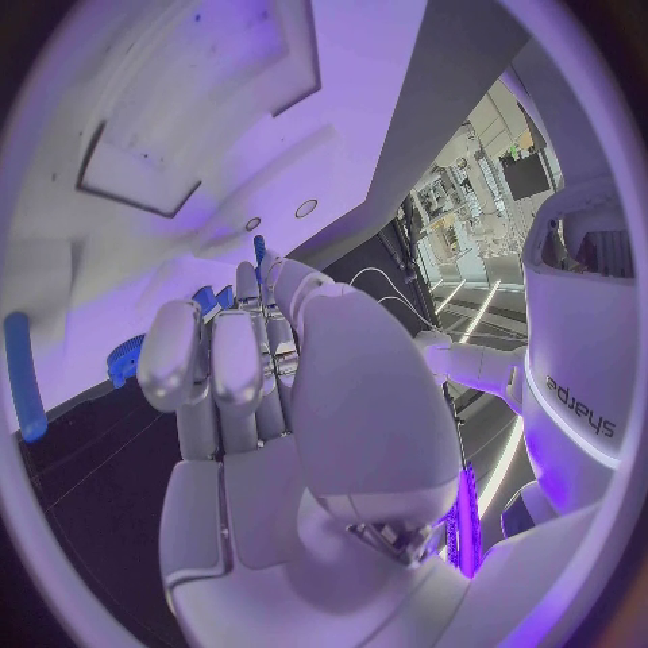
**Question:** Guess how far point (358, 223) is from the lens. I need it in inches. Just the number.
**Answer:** 13.6

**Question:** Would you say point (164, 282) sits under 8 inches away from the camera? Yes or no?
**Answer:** Yes

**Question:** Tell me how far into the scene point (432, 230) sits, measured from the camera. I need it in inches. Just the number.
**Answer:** 110.5

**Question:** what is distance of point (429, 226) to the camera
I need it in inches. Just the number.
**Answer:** 105.3

